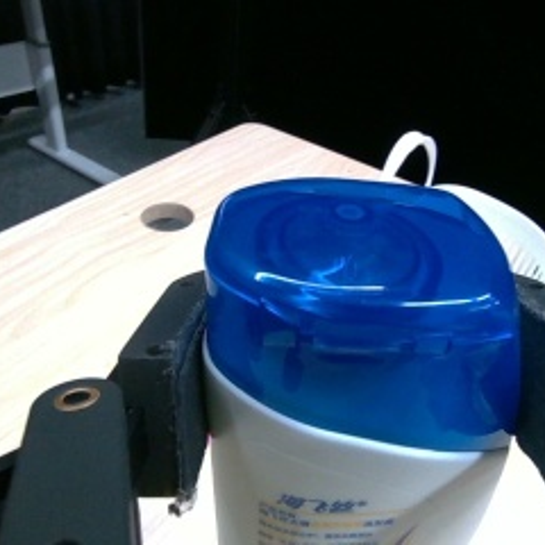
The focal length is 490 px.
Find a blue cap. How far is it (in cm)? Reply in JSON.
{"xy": [362, 300], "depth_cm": 6.9}
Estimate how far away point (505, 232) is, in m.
0.37
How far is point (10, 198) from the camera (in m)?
1.56
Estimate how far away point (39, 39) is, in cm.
152.4
